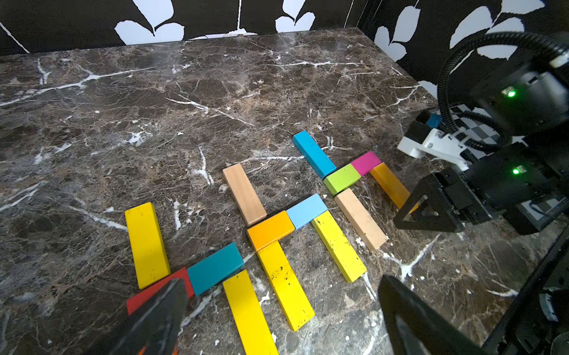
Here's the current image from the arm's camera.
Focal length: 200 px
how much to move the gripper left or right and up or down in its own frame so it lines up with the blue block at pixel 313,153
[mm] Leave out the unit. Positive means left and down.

[-59, 42]

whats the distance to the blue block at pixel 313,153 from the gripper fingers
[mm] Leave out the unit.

272

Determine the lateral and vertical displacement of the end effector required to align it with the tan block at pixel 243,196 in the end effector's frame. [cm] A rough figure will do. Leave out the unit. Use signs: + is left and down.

[5, 7]

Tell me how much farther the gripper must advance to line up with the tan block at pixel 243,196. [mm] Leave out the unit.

178

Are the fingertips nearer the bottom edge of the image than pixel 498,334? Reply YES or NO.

NO.

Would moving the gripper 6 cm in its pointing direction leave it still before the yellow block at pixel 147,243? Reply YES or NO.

YES.

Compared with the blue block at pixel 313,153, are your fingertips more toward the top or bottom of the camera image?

Bottom.

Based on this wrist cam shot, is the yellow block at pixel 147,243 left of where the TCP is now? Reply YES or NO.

YES.

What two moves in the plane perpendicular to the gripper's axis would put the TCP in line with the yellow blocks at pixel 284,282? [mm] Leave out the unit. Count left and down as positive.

[-7, 132]

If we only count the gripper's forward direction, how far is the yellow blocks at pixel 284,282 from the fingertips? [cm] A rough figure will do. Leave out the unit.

10

